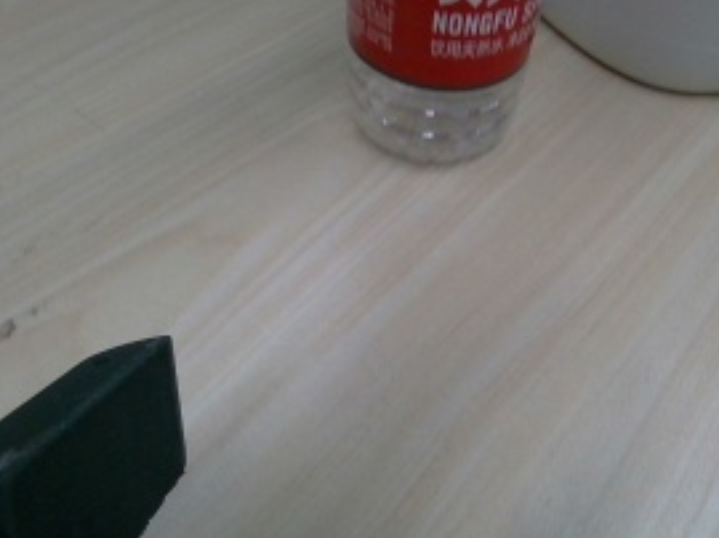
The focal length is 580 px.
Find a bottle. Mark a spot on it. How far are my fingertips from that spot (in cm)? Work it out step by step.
Where the fingertips would meet: pixel (459, 355), depth ≈ 11.4 cm
Bottle: pixel (440, 46), depth ≈ 16.9 cm
Forward = object depth − fingertip depth = 16.9 − 11.4 = 5.5 cm
Right of the fingertips ≈ -0.1 cm
Down from the fingertips ≈ -8.7 cm
Distance = √(forward² + right² + down²) = √(5.5² + (-0.1)² + (-8.7)²) = 10.3 cm
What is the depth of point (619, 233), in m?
0.200
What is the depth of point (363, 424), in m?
0.157
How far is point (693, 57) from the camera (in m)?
0.229
